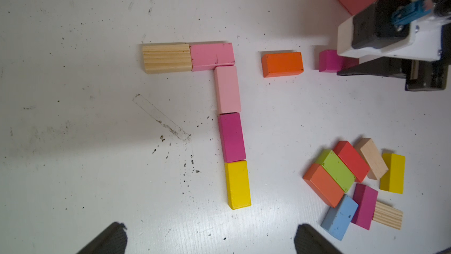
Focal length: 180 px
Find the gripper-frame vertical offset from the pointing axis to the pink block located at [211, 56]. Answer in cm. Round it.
7 up
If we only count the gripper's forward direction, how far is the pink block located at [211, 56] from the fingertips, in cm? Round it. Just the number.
19
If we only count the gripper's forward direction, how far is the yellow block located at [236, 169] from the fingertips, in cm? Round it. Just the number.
13
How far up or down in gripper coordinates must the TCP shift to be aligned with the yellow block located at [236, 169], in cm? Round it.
6 down
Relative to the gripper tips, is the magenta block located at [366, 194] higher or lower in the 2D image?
Higher.
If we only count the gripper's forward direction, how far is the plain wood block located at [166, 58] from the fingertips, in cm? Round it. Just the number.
18
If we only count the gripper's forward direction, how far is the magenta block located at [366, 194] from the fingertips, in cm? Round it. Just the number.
14
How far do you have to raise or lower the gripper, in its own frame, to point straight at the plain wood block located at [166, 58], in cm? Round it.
6 up
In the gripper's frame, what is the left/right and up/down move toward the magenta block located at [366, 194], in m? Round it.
0.24 right, 0.12 down
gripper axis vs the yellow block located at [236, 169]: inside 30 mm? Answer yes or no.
No.
